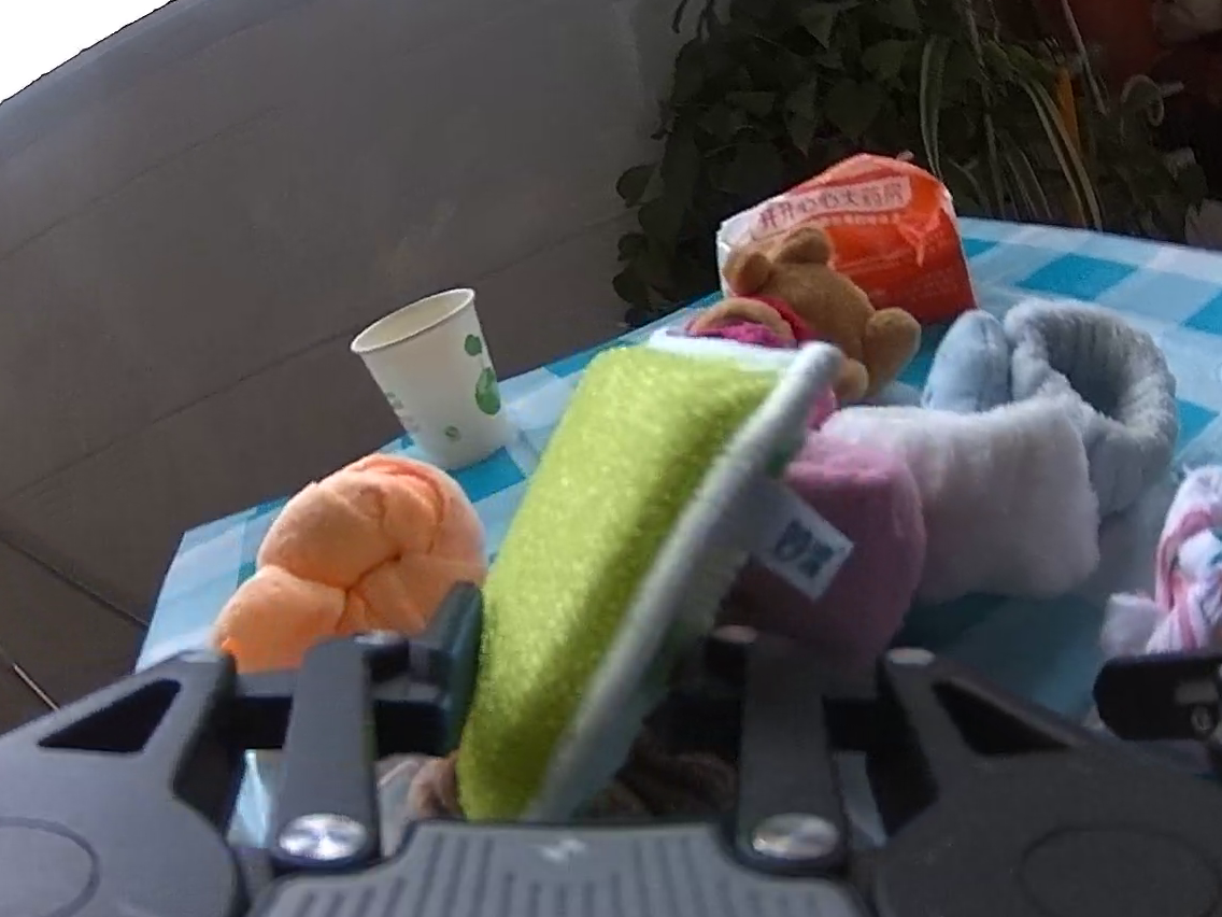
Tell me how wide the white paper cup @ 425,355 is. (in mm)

57 mm

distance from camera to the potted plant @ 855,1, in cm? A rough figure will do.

69 cm

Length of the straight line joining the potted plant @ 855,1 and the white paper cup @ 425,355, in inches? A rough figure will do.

24 in

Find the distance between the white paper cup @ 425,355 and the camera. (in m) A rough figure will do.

0.40 m

